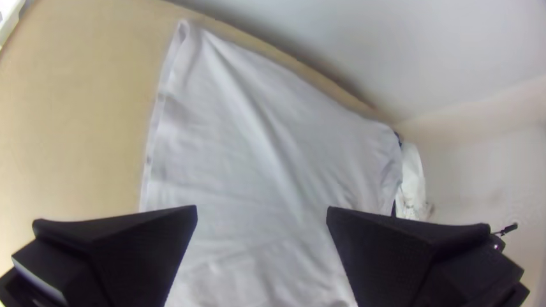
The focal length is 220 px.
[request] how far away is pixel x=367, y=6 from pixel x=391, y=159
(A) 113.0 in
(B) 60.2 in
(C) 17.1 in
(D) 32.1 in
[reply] (C) 17.1 in
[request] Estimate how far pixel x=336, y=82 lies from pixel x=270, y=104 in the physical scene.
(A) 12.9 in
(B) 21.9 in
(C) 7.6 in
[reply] (B) 21.9 in
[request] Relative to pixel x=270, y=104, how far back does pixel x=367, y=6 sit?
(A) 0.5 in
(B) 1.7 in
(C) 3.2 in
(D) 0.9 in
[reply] (C) 3.2 in
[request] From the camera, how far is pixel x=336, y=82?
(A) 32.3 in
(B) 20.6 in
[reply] (A) 32.3 in
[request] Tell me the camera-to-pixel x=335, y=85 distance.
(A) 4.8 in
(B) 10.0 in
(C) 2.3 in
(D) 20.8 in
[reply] (D) 20.8 in
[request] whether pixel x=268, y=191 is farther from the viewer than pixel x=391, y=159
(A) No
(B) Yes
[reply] (A) No
